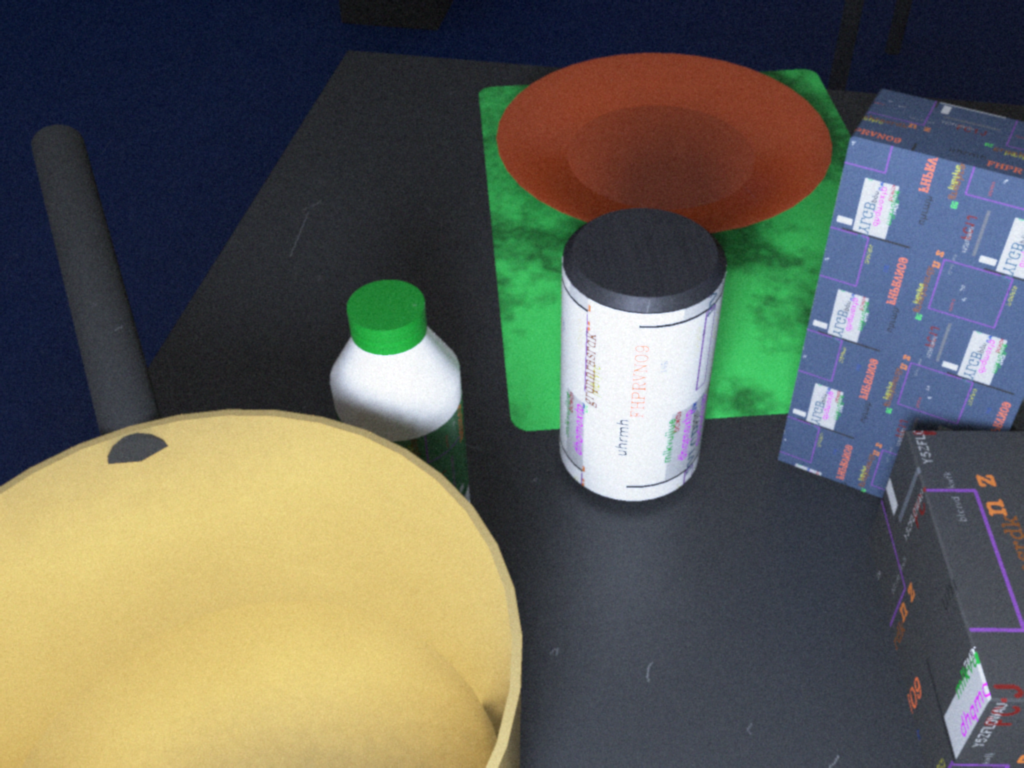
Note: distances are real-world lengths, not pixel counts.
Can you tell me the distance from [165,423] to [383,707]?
140mm

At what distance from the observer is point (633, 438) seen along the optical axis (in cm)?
46.9

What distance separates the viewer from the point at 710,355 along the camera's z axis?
0.458 metres

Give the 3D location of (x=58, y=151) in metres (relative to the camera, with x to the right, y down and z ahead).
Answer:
(-0.192, -0.099, 0.465)

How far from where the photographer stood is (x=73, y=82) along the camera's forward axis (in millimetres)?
2030

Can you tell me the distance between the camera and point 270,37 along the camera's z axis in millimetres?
2138

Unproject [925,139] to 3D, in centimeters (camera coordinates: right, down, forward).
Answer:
(14.8, -8.8, 39.3)

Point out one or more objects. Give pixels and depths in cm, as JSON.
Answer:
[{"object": "can", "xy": [637, 350], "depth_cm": 43.3}]

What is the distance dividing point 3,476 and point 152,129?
790mm

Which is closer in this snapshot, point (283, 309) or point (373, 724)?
point (373, 724)

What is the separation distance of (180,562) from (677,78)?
48.6 cm

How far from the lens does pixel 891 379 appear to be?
0.456 metres

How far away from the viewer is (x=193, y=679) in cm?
44.1

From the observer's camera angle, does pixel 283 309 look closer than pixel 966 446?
No

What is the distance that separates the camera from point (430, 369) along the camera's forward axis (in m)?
0.431

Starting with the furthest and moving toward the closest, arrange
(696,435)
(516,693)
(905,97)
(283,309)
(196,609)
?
(283,309) → (696,435) → (196,609) → (905,97) → (516,693)

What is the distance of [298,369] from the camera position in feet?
1.880

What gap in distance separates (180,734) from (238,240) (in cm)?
32.0
